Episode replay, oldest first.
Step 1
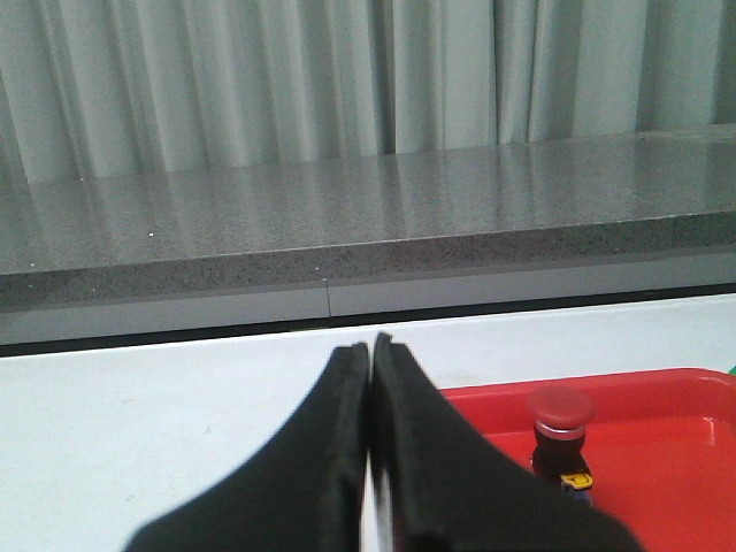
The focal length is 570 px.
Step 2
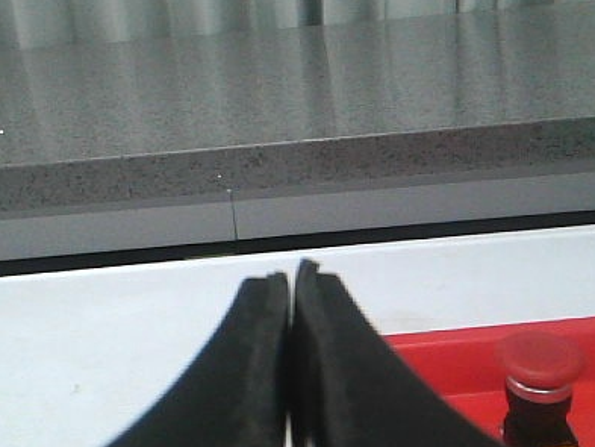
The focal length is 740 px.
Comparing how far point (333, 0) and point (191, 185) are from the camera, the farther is point (333, 0).
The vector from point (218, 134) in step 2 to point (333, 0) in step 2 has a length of 0.58 metres.
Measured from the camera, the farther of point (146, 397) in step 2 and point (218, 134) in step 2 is point (218, 134) in step 2.
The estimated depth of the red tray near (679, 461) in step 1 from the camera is 0.40 metres.
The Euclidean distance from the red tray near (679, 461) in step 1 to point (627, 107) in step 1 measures 0.96 metres.
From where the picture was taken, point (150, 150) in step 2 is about 0.61 metres away.
